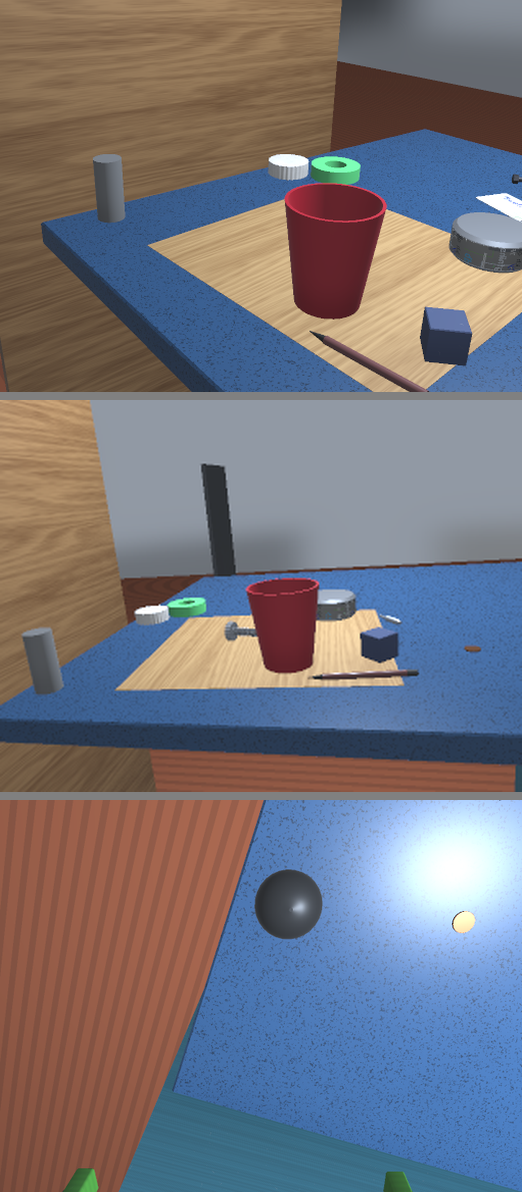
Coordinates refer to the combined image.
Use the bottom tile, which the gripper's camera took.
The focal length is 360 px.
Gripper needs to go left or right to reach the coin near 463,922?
right
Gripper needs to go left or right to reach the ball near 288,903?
right
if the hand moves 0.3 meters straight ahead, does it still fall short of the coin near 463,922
No.
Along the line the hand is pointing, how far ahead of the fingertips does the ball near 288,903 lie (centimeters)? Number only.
17.5
